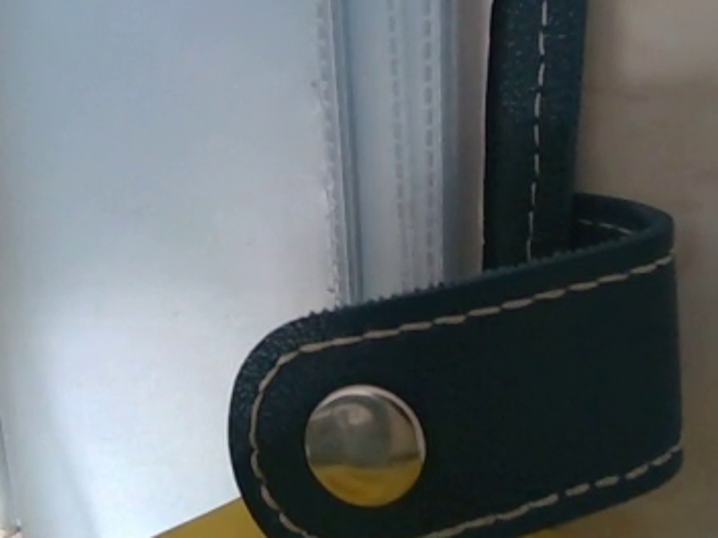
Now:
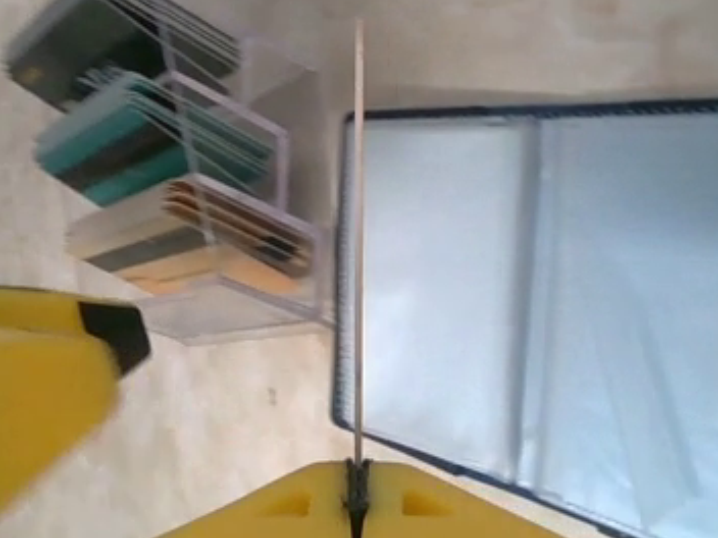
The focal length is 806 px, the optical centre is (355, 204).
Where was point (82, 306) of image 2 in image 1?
out of view
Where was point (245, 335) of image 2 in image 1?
out of view
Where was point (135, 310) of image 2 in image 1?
out of view
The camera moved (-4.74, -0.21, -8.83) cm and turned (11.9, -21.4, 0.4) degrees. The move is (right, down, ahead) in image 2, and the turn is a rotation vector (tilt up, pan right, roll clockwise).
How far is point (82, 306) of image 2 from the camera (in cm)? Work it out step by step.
Same point in image 1: out of view, so can't triangulate
Estimated depth ≈ 20.5 cm
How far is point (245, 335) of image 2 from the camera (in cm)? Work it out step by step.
Same point in image 1: out of view, so can't triangulate
Estimated depth ≈ 31.6 cm
